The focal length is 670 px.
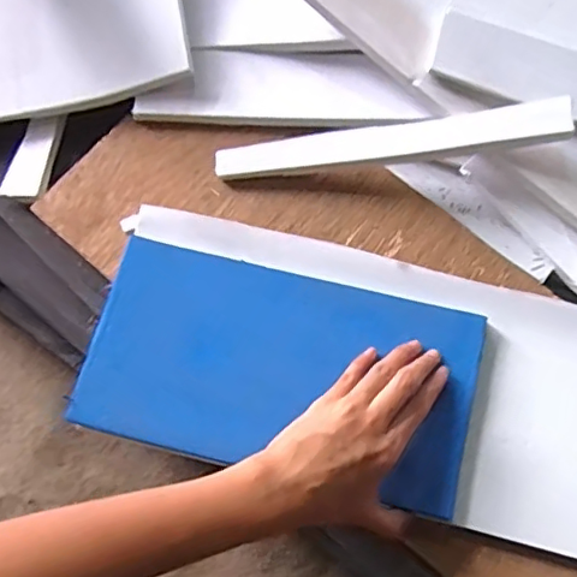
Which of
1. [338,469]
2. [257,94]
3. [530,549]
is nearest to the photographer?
[338,469]

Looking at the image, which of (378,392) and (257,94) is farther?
(257,94)

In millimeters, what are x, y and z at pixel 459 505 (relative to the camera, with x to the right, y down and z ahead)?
(122, 155, 467)

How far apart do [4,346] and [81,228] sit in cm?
16.0

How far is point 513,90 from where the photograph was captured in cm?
55.4

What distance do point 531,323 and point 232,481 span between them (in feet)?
0.841

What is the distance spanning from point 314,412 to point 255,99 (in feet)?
0.962

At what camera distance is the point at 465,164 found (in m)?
0.565

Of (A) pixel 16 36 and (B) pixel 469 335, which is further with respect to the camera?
(A) pixel 16 36

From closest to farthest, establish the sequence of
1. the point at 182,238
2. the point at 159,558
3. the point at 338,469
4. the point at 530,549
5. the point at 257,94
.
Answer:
1. the point at 159,558
2. the point at 338,469
3. the point at 530,549
4. the point at 182,238
5. the point at 257,94

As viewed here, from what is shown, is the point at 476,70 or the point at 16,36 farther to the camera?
the point at 16,36

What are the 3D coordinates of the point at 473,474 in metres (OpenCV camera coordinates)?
(0.135, 0.136, 0.478)

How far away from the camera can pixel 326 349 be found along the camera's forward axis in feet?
1.703

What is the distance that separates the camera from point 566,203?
0.536 meters

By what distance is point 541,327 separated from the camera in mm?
495

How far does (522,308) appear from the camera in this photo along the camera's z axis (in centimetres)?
49.9

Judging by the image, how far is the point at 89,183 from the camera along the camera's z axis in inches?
22.97

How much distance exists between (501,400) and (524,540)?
0.100 metres

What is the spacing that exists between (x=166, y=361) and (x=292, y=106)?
246 mm

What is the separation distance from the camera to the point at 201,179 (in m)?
0.578

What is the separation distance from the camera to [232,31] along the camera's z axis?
608 millimetres

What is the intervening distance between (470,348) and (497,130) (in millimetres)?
173

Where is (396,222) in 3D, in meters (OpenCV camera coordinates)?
(0.090, -0.054, 0.556)
